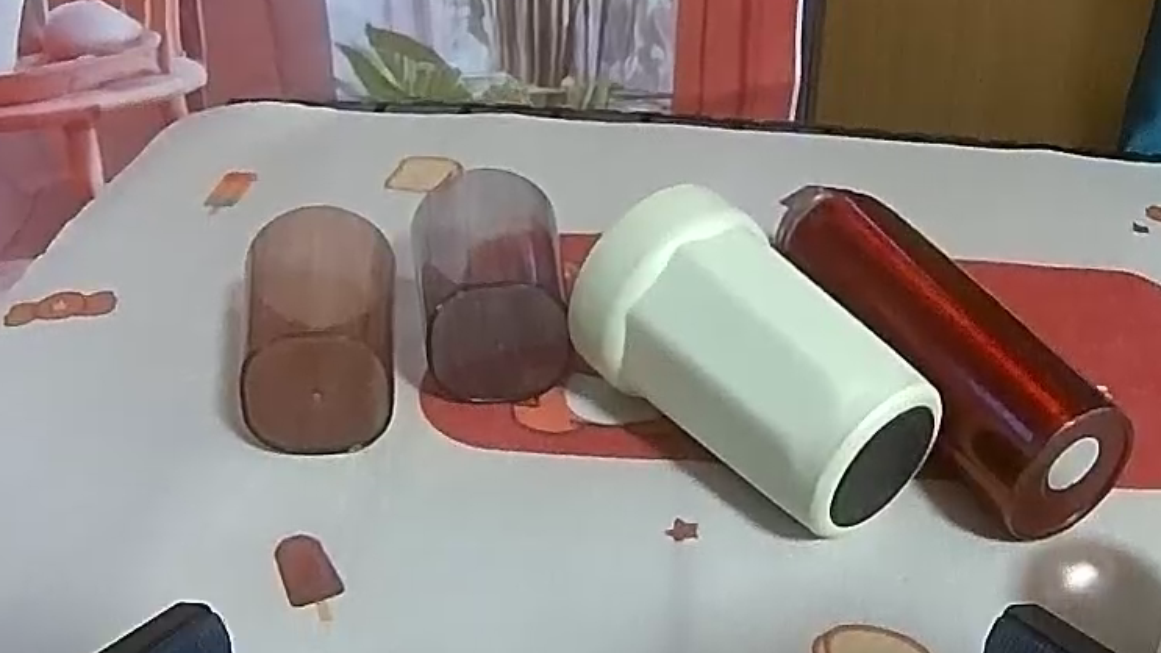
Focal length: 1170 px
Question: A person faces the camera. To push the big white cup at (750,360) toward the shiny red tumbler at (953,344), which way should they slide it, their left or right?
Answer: left

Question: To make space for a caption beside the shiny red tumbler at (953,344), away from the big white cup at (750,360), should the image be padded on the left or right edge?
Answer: right

